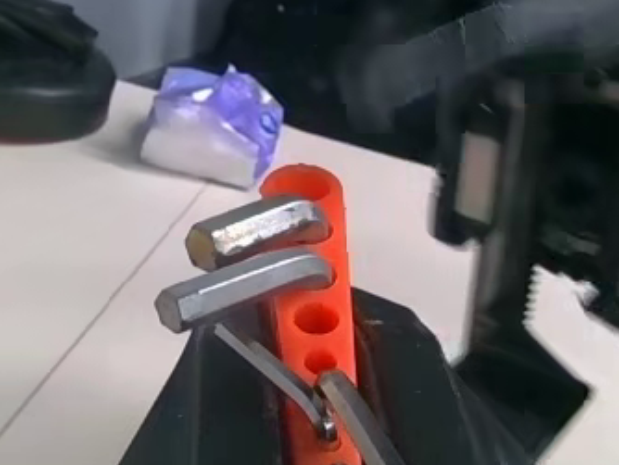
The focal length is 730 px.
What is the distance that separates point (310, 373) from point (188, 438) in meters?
0.014

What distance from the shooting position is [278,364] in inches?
2.80

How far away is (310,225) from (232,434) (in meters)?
0.024

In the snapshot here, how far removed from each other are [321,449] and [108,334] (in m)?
0.325

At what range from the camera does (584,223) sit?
14.8 cm

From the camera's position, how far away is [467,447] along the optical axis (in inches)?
2.58

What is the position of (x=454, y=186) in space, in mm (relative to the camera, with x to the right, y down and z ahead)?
(28, -9, 147)

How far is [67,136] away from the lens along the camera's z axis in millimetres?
590

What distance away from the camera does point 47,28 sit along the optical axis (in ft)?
1.945

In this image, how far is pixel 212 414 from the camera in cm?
6.9

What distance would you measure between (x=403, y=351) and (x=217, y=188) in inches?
19.86

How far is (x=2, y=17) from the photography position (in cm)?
56.4

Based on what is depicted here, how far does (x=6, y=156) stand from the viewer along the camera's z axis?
0.535 meters

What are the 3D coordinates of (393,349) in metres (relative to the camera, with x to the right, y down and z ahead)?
(0.009, 0.012, 0.078)

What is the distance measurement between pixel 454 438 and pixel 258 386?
0.019 m

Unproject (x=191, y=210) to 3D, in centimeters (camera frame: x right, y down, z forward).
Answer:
(-8.6, -1.5, 52.6)

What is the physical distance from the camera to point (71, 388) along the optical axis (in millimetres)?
329
